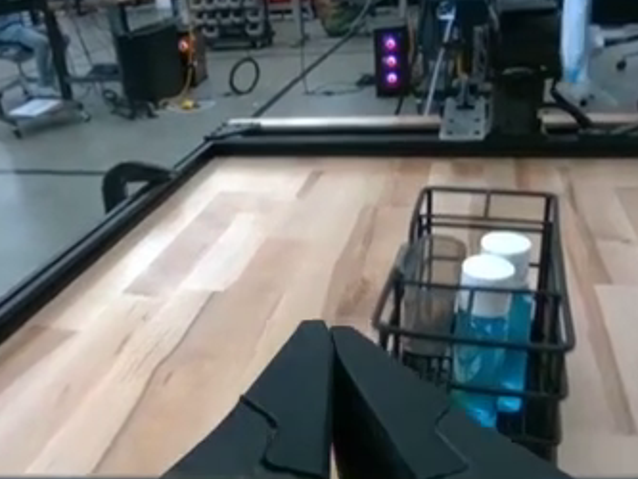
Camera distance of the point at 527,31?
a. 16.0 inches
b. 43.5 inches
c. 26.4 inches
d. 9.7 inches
c
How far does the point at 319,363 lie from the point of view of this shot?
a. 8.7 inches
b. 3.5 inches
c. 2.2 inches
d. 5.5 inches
b
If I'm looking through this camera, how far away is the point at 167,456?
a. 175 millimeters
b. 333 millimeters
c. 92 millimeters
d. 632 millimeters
b
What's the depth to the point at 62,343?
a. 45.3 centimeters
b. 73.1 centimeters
a
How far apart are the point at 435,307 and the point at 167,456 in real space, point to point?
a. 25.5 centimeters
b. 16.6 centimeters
b
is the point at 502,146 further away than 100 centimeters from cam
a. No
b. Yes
a
